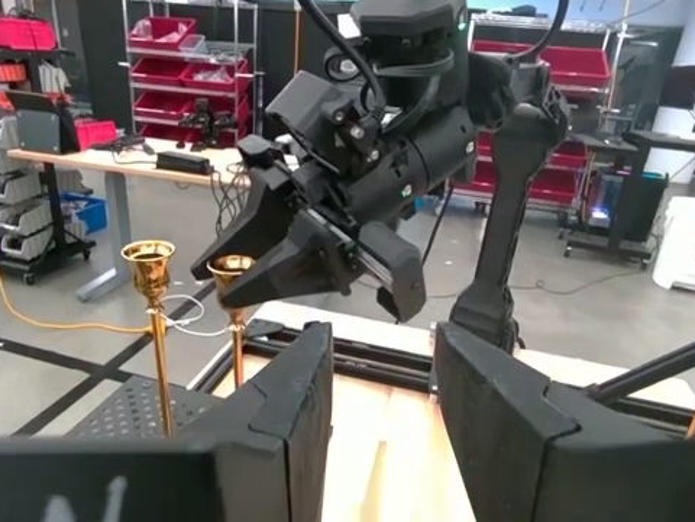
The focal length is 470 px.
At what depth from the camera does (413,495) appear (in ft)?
1.770

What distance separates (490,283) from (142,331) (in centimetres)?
210.2

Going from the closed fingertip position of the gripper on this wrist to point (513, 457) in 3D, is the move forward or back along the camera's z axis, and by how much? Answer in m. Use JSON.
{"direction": "back", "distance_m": 0.042}

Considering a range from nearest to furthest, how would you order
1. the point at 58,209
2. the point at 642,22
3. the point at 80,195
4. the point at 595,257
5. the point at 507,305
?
the point at 507,305
the point at 58,209
the point at 80,195
the point at 595,257
the point at 642,22

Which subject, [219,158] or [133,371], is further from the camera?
[219,158]

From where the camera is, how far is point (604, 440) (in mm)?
56

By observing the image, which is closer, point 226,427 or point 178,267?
point 226,427

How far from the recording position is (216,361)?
0.712m

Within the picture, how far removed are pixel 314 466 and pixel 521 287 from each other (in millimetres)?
3272

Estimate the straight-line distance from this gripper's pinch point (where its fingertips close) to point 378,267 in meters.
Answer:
0.156

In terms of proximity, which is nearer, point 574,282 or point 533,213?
point 574,282

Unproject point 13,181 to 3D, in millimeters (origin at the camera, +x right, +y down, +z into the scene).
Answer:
(-1790, -423, 2477)

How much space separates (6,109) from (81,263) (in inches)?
38.74

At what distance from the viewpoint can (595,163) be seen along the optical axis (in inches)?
156.57

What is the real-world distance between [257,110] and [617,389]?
5.198 m

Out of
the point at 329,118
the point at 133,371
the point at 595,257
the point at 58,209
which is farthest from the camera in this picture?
the point at 595,257

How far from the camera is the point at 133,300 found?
8.518 ft

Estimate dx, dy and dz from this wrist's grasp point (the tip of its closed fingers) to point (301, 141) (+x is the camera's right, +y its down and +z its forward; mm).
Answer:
(-36, -90, 167)

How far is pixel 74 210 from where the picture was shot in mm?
2882

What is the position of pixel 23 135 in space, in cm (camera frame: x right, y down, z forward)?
(-165.3, -63.9, 236.2)

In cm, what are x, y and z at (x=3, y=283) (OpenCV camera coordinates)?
(-198.4, 12.9, 265.9)

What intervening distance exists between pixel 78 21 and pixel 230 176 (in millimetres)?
4202

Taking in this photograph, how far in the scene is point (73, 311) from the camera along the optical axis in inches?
96.16

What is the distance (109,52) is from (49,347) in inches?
164.49

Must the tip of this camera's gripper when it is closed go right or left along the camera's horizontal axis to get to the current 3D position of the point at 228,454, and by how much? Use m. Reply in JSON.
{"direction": "left", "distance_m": 0.019}

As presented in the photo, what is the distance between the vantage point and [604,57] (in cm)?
401.7

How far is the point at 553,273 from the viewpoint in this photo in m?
3.420
